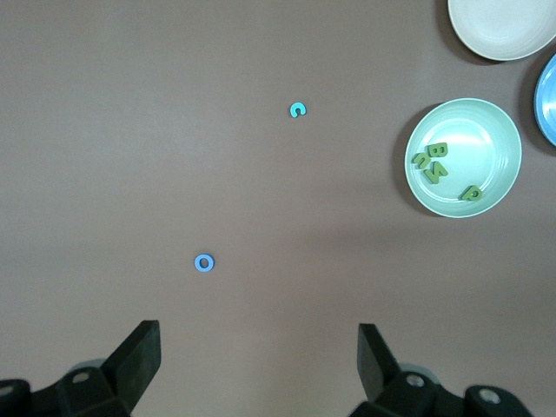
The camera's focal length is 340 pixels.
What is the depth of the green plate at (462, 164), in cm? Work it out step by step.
Real size ≈ 19.8 cm
Opposite edges: (463, 98), (463, 216)
Apparent size = 216 - 98 = 118 px
Depth = focal length × real size / apparent size = 340 × 19.8 / 118 = 57.1 cm
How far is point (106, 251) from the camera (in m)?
0.60
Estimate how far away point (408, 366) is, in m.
0.64
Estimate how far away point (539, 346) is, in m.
0.64
